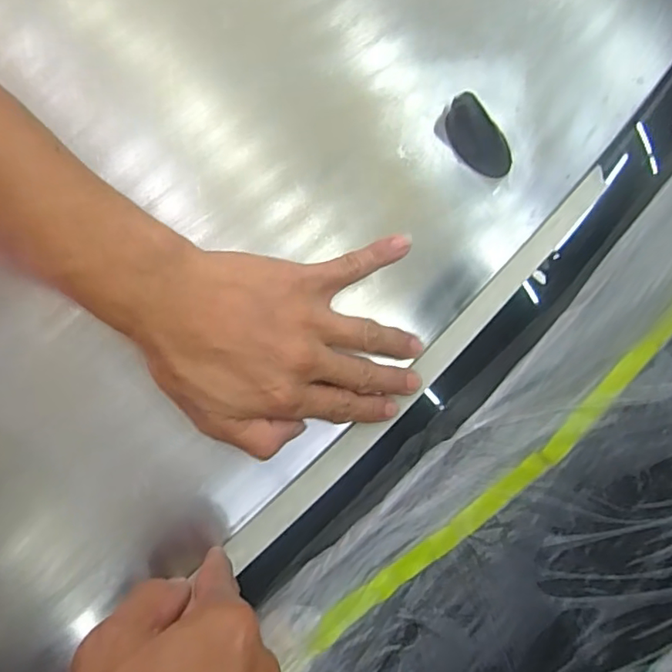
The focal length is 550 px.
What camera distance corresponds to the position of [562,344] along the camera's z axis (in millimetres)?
377

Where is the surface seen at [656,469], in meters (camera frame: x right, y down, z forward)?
(0.247, 0.103, 0.426)

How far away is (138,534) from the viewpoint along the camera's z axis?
12.60 inches

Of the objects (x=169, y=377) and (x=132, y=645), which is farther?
(x=169, y=377)

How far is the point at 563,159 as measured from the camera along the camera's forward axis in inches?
16.79

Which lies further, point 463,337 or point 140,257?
point 463,337

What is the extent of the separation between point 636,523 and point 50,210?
0.439 metres

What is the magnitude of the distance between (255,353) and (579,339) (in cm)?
23.5

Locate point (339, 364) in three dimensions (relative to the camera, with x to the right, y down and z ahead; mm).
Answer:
(2, 17, 318)

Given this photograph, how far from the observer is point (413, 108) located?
0.396 m

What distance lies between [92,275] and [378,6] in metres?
0.293

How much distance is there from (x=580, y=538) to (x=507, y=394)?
0.134 m

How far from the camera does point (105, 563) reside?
314 mm

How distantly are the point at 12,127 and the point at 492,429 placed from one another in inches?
12.74

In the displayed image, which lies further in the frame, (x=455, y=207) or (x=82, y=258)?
(x=455, y=207)

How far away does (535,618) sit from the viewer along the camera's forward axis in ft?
1.264

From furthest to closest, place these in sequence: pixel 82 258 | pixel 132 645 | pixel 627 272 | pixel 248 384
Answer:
pixel 627 272
pixel 248 384
pixel 82 258
pixel 132 645

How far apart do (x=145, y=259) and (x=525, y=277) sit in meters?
0.263

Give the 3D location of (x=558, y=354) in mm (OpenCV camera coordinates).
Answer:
(150, 13, 375)

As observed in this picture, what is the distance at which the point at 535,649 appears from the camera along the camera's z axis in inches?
15.11

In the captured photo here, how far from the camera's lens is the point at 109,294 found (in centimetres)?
27.1

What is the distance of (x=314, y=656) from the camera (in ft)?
1.092

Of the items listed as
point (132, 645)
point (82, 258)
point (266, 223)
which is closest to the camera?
point (132, 645)
